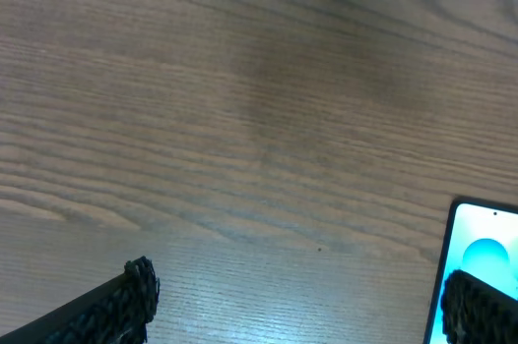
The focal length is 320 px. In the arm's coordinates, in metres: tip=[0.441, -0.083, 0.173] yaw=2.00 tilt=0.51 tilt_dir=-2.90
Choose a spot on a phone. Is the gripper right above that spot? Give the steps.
Phone: at (486, 246)
Going straight down, the gripper lands at: (276, 226)
Offset right in the picture ≈ 0.183 m
Offset up in the picture ≈ -0.017 m
Picture right, in the arm's axes = (cos(yaw), sin(yaw)) = (cos(2.00), sin(2.00)) = (-0.416, 0.909)
Picture up, in the arm's axes = (-sin(yaw), cos(yaw)) = (-0.909, -0.416)
Move = offset right * picture right + offset up * picture up = 0.183 * (-0.416, 0.909) + (-0.017) * (-0.909, -0.416) = (-0.061, 0.173) m
Target = tip + move = (0.441, -0.083) + (-0.061, 0.173) = (0.380, 0.090) m
Length of the move = sqrt((-0.061)^2 + 0.173^2) = 0.183 m
Lined up (within 0.02 m)? 0.183 >= 0.02, so no
